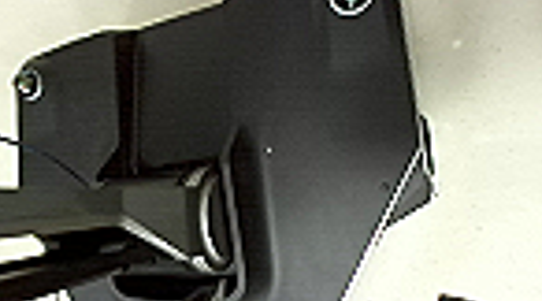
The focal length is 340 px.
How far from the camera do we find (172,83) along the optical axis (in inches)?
21.00

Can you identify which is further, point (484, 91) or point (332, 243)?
point (484, 91)

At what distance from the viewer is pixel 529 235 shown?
570 mm

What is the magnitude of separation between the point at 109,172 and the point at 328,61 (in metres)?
0.359

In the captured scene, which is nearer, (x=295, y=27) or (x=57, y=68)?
(x=295, y=27)

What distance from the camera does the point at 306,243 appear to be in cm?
40.8

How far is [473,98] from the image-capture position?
1.954ft

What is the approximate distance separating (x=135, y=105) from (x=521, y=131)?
2.150 feet

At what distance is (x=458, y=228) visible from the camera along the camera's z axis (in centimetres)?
60.4

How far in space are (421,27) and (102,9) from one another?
0.753m

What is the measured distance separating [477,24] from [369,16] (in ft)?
1.053

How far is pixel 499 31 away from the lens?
0.582 m

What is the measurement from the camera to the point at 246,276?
421mm

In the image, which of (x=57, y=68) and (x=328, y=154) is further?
(x=57, y=68)

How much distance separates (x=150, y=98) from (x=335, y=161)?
32.2 cm

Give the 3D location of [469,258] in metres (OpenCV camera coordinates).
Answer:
(0.360, 0.196, 0.597)

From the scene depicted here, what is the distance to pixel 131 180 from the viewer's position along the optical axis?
0.448 metres

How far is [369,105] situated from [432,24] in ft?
1.092

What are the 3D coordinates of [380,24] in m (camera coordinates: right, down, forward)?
(0.130, -0.150, 0.397)

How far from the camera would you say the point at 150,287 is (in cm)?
45.7

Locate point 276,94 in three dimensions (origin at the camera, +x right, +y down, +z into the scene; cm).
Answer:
(0.8, -7.1, 43.1)
